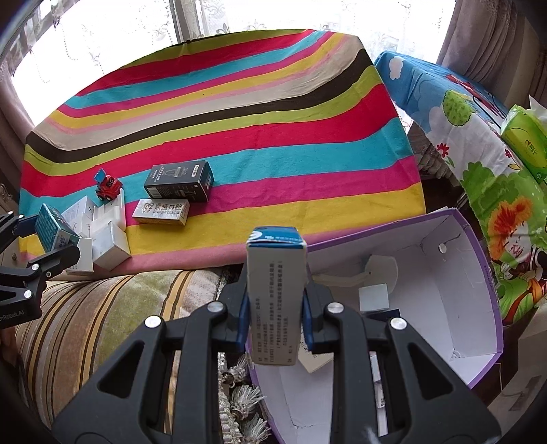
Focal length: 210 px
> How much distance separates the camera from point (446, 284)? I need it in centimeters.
About 25.2 centimeters.
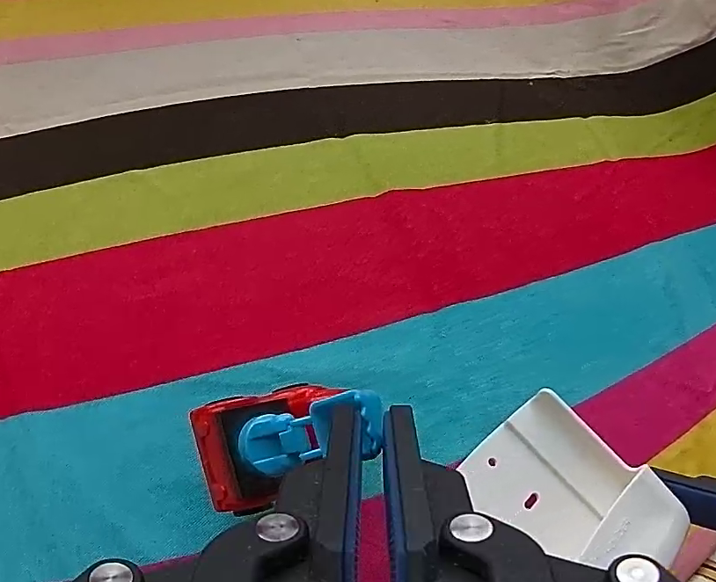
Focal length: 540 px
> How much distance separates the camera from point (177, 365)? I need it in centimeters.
About 20.4 centimeters.
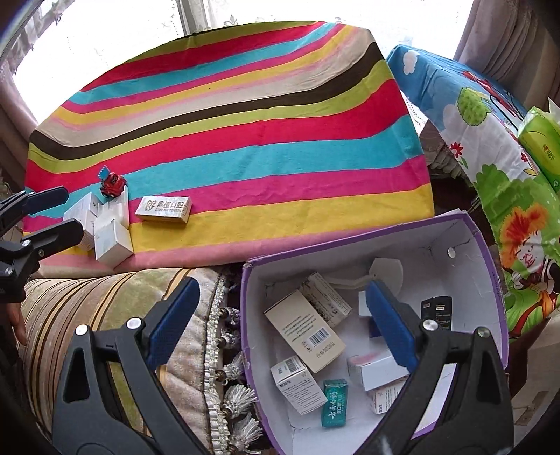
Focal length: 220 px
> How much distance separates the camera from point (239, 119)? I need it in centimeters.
About 35.2 centimeters.
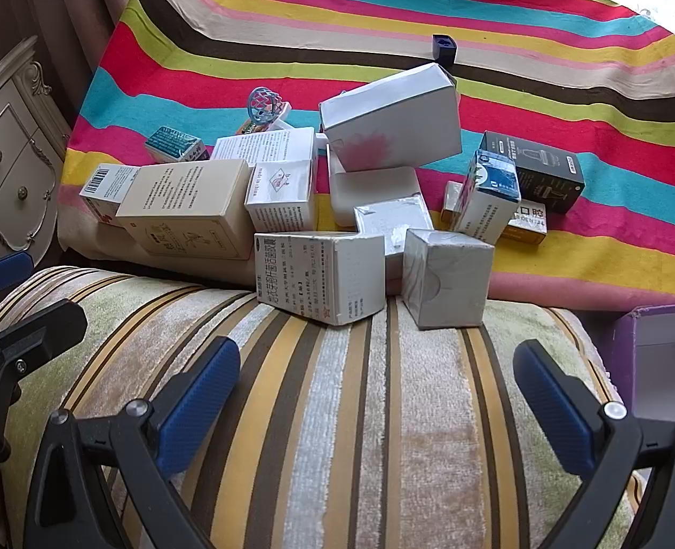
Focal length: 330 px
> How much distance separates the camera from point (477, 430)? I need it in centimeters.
About 9.6 centimeters.
